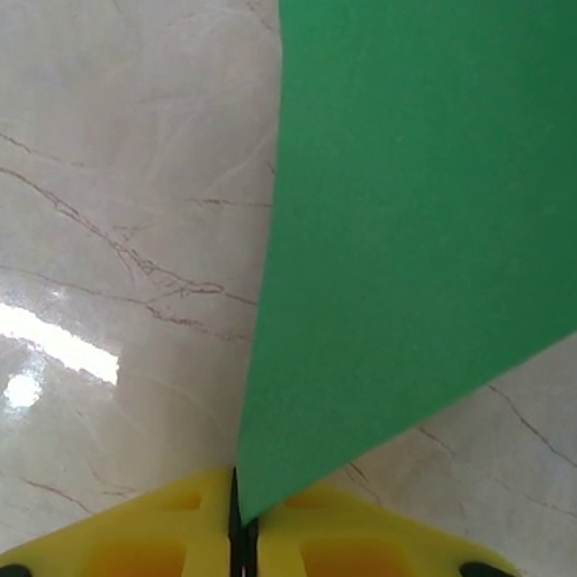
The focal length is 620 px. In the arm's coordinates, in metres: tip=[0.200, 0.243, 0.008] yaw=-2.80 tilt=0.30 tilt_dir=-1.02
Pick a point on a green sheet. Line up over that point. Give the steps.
Green sheet: at (510, 135)
Going straight down, the gripper lands at: (243, 498)
Error right in the picture ~ 0.034 m
Error up in the picture ~ 0.053 m
Picture right, in the arm's axes = (cos(yaw), sin(yaw)) = (cos(-2.80), sin(-2.80)) = (-0.942, -0.335)
Picture up, in the arm's axes = (-sin(yaw), cos(yaw)) = (0.335, -0.942)
Move = error right * picture right + error up * picture up = 0.034 * (-0.942, -0.335) + 0.053 * (0.335, -0.942) = (-0.014, -0.061) m
Target = tip + move = (0.200, 0.243) + (-0.014, -0.061) = (0.186, 0.182) m
Distance to move = sqrt((-0.014)**2 + (-0.061)**2) = 0.063 m
Lined up to begin with (within 0.02 m)? 0.063 >= 0.02, so no
